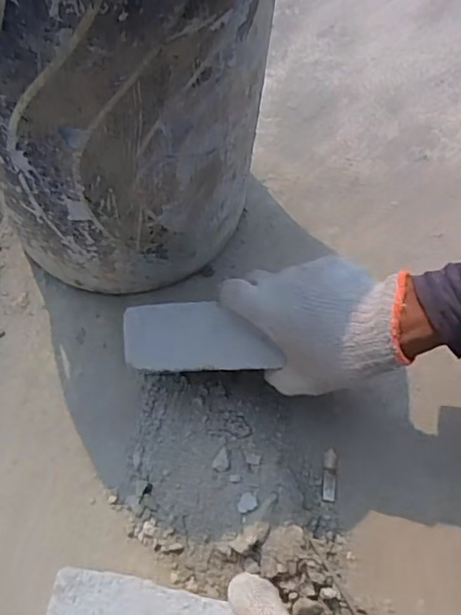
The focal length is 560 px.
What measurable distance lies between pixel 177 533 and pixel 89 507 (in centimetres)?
8.2

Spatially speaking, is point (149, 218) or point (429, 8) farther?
point (429, 8)

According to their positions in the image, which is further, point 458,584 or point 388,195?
point 388,195

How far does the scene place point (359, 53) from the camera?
2.367ft

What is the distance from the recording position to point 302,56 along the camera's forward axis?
0.725 meters

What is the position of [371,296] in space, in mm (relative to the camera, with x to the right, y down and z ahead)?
(100, -9, 406)

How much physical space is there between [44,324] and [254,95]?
12.22 inches

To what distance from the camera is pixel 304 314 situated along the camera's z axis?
0.413 metres

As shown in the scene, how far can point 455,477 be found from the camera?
501 millimetres

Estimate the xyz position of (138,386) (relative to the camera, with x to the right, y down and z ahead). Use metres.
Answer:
(-0.088, 0.073, 0.533)

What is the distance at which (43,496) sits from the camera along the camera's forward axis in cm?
49.4

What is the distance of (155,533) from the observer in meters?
0.476

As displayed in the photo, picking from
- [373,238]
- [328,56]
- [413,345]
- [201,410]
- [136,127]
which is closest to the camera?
[136,127]

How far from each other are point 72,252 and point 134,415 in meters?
0.160

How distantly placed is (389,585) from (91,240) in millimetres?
366

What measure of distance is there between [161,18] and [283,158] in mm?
375

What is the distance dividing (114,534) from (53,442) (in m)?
0.097

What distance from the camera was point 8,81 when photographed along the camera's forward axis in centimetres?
31.0

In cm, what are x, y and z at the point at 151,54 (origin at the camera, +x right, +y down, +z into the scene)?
(-4.6, -14.7, 30.7)

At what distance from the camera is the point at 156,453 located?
503 millimetres

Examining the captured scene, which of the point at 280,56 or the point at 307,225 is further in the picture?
the point at 280,56

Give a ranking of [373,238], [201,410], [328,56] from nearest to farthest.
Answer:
[201,410] < [373,238] < [328,56]

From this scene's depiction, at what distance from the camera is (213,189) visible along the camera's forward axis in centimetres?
47.0
